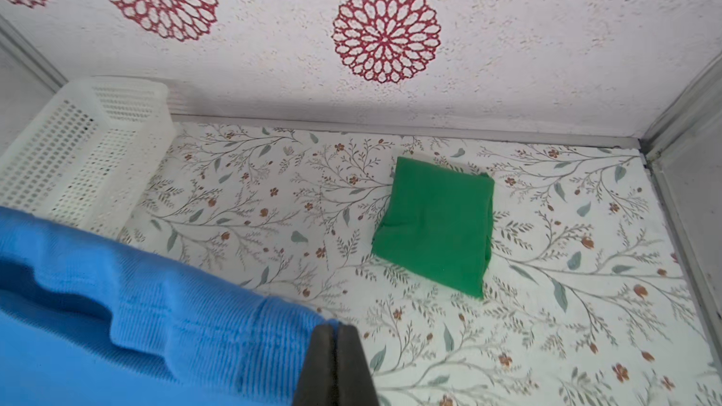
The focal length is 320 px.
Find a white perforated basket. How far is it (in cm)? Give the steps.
Pixel: (75, 171)
Endpoints: (33, 120), (146, 184)
Span in pixels = √((146 - 33)² + (184 - 120)²) = 130 px
Physical span ≈ 26.0 cm
Distance from the camera = focal length × physical span / span in pixels = 320 × 26.0 / 130 = 64.0 cm
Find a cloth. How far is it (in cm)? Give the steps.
Pixel: (432, 234)
Endpoints: (426, 277), (449, 169)
Span in pixels = √((449 - 426)² + (277 - 169)²) = 110 px
Physical span ≈ 15.9 cm
Distance from the camera = focal length × physical span / span in pixels = 320 × 15.9 / 110 = 46.3 cm
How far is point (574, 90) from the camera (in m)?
0.514
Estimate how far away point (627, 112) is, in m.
0.529
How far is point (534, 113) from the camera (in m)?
0.568
